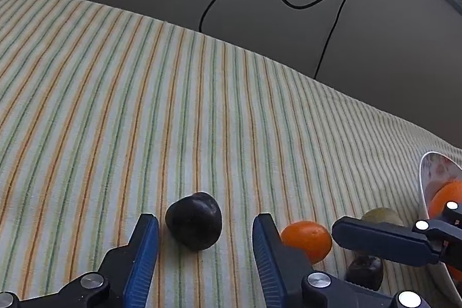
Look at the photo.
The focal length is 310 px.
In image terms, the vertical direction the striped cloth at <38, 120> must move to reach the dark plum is down.
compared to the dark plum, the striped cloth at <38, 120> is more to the left in this shot.
